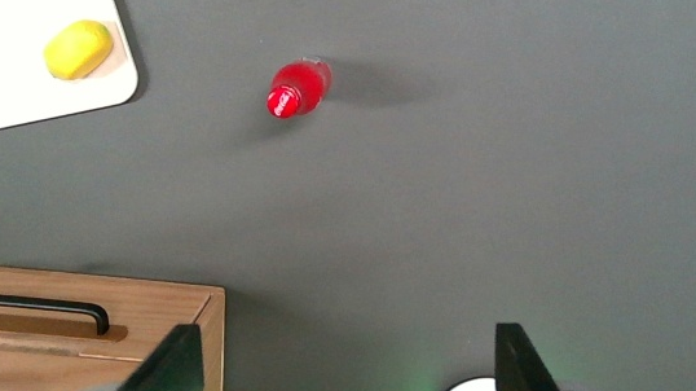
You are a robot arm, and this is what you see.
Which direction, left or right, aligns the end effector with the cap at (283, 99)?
Left
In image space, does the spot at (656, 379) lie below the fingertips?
Yes
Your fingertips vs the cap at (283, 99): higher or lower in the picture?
Lower
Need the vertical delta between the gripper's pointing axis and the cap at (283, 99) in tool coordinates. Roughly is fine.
Up by 7 cm
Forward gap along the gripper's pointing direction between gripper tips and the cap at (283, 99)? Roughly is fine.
29 cm
